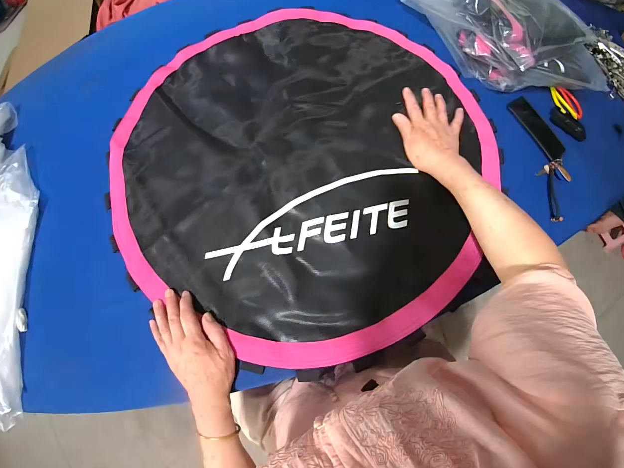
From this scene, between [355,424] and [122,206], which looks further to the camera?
[122,206]

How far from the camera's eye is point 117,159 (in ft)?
1.538

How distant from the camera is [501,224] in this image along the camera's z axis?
0.344 meters

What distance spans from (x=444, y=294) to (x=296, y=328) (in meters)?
0.221

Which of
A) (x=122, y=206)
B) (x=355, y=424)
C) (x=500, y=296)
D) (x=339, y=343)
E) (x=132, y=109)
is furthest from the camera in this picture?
(x=132, y=109)

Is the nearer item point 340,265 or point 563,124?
point 340,265

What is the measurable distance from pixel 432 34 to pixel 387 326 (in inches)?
26.26

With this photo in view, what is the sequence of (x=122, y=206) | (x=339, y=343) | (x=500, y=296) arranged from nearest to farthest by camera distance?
(x=500, y=296), (x=339, y=343), (x=122, y=206)

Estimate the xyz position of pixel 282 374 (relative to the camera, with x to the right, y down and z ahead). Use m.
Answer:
(-0.045, 0.201, 0.406)

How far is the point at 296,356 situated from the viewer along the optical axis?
40.6cm

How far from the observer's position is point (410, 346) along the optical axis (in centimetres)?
52.4

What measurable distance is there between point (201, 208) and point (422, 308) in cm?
36.9

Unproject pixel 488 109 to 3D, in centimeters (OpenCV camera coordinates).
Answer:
(36.7, -25.9, 52.9)

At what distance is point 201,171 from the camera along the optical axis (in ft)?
1.591

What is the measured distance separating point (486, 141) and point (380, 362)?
1.440 feet

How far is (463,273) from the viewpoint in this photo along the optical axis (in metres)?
0.426

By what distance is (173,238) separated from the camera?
1.502 feet

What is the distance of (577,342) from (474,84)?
59.5 cm

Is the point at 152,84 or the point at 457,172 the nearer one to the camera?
the point at 457,172

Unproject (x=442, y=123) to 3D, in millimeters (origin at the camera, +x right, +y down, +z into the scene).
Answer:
(227, -193, 480)

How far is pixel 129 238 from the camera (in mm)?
456

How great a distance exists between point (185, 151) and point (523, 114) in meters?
0.818

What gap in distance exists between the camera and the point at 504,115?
51.8cm
